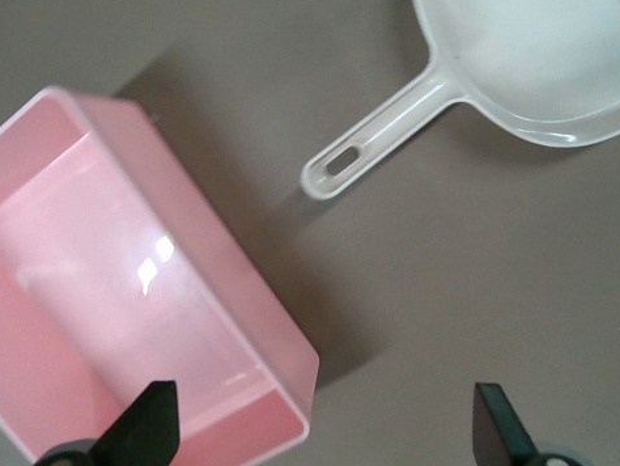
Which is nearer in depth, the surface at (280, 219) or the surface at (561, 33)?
Closer: the surface at (561, 33)
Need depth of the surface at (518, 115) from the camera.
Around 40.0 cm.
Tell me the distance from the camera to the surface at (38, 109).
It's about 39.0 cm away.
